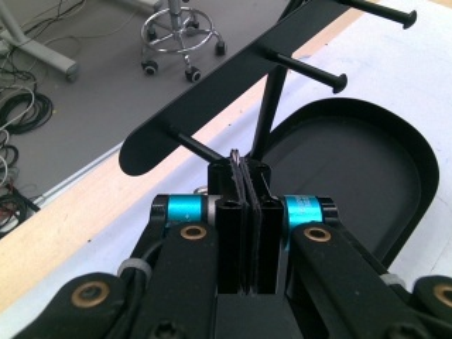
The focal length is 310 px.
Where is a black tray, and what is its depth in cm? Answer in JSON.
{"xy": [348, 154], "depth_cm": 33.3}
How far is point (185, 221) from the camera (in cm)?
8.8
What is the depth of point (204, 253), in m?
0.065
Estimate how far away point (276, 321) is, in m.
0.251
